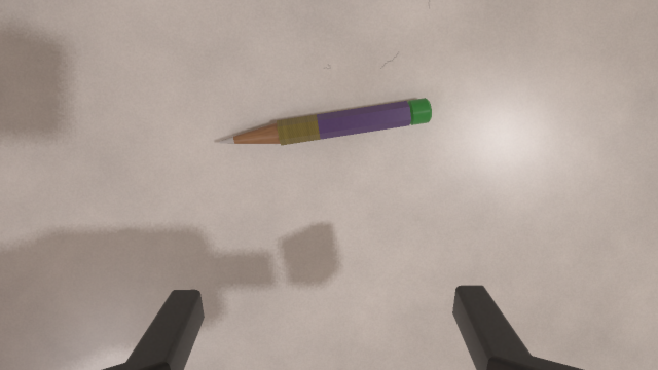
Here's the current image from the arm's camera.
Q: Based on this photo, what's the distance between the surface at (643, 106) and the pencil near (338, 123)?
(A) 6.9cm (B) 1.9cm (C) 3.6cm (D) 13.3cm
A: D
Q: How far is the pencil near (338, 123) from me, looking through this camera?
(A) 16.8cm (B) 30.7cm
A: A
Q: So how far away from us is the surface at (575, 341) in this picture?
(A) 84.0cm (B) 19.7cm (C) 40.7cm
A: B
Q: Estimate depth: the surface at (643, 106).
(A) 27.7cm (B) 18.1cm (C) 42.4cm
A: B
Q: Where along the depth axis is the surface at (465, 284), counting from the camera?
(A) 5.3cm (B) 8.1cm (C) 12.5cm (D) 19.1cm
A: D
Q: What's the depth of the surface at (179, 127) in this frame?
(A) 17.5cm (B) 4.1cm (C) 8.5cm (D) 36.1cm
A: A
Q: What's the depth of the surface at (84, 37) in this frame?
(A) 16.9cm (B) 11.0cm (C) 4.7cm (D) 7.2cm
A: A
